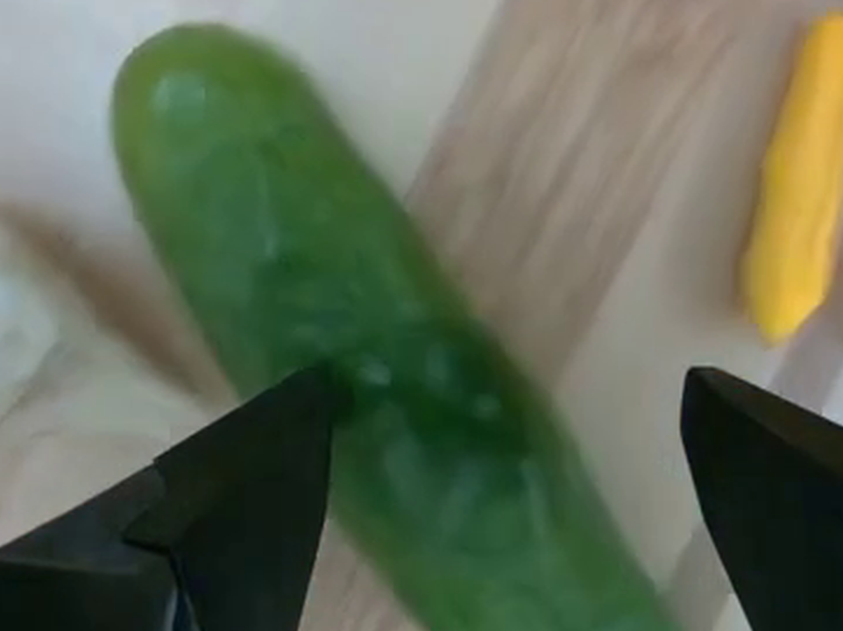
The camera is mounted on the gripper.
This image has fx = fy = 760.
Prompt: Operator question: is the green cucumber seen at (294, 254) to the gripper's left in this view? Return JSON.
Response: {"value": true}

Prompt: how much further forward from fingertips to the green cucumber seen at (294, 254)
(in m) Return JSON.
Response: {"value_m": 0.017}

